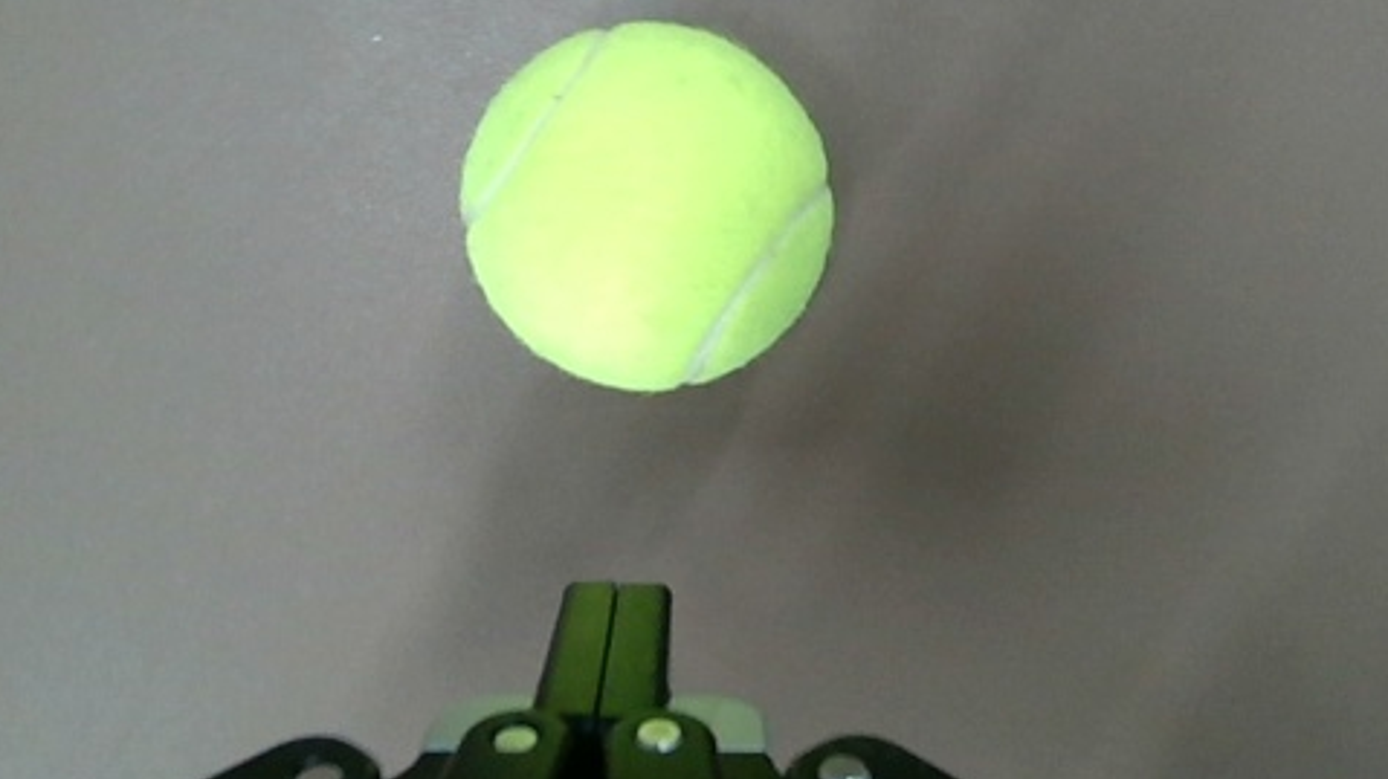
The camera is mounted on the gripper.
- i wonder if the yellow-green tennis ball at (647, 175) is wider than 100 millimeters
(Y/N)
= N
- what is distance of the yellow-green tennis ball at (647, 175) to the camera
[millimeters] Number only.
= 184
